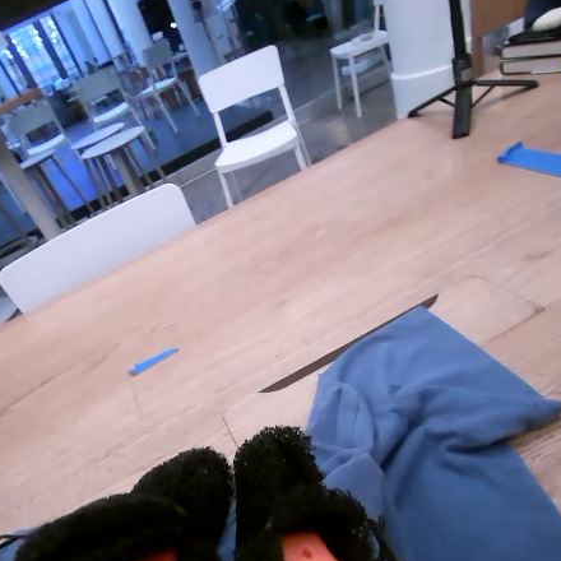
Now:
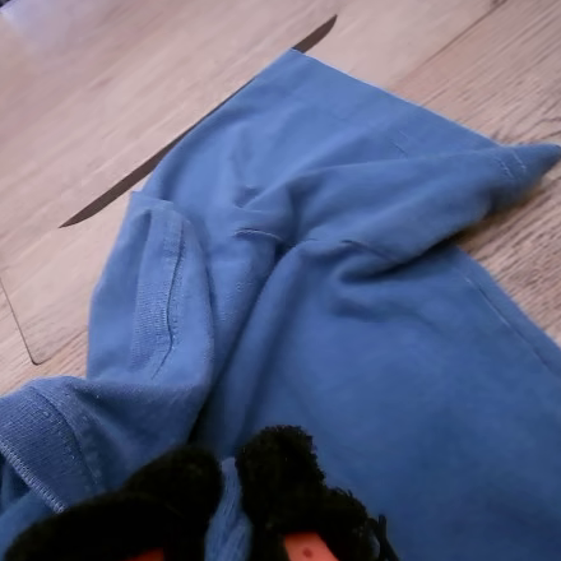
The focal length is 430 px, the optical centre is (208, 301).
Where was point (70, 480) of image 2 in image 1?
hidden
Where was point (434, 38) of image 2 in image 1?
[497, 326]
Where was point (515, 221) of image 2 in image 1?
[533, 446]
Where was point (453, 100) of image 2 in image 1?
[505, 368]
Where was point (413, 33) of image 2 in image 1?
[485, 320]
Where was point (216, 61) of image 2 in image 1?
[359, 307]
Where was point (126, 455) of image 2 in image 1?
hidden
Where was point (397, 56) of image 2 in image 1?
[474, 332]
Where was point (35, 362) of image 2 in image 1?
hidden
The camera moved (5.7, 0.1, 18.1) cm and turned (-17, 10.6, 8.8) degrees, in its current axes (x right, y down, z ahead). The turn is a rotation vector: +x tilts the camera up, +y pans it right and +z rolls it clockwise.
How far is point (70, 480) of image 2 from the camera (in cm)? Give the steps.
Same point in image 1: hidden, so can't triangulate
Depth by eye ~ 11.3 cm
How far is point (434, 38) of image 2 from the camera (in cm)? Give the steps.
Same point in image 1: (497, 326)
Lens distortion: small
With the camera's turn undone = (497, 326) rotated by (17, -10.6, -8.8) degrees = (393, 164)
Shift in y = 164 - 38 = 126 px
Pixels from centre = 164 - 301 = -137 px
Depth = (focal length * move down - pixels from centre * move ahead) / shift = (430 * 0.1 - (-137) * 18.1) / 126 = (43 - (-2479.7)) / 126 = 2522.7 / 126 = 20.0 cm
